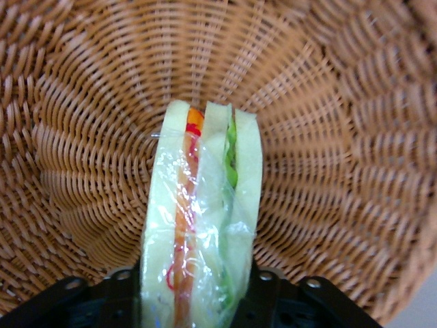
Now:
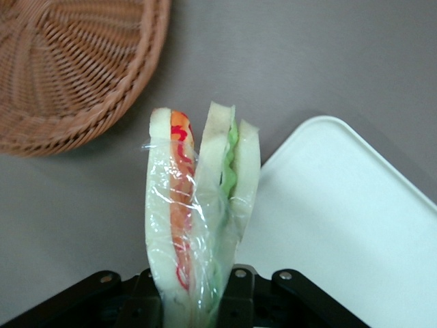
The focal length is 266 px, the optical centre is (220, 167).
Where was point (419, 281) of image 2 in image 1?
out of view
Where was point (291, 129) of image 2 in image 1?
out of view
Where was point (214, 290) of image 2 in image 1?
moved
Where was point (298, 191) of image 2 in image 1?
out of view
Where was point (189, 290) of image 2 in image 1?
moved
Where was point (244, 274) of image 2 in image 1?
on the gripper
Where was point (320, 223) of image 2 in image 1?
out of view
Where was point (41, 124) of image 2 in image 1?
hidden
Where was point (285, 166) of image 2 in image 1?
out of view
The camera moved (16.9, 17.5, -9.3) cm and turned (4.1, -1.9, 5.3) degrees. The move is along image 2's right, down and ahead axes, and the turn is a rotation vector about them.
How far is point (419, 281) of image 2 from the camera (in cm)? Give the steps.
In image 1: out of view, so can't triangulate
Depth ≈ 29.6 cm
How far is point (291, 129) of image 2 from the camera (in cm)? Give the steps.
In image 1: out of view, so can't triangulate
Depth ≈ 28.0 cm
